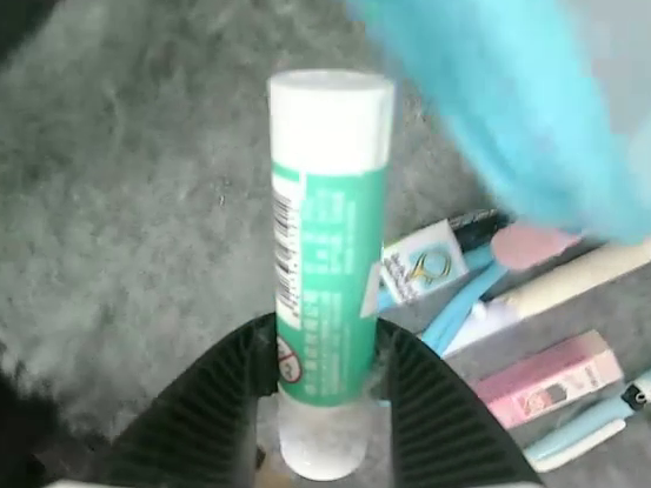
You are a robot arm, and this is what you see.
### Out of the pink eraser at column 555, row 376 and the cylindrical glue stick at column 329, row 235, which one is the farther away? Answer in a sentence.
Comparing the pink eraser at column 555, row 376 with the cylindrical glue stick at column 329, row 235, the object at greater depth is the pink eraser.

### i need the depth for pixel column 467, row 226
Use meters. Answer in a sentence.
In camera coordinates, pixel column 467, row 226 has a depth of 0.19m.

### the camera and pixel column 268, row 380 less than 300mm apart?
yes

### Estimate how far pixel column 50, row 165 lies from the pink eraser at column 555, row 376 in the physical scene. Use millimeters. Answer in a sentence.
The real-world distance between the pink eraser at column 555, row 376 and pixel column 50, row 165 is approximately 205mm.

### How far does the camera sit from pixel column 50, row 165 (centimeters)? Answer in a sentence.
In this image, the depth of pixel column 50, row 165 is roughly 20cm.

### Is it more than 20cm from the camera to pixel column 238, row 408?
no

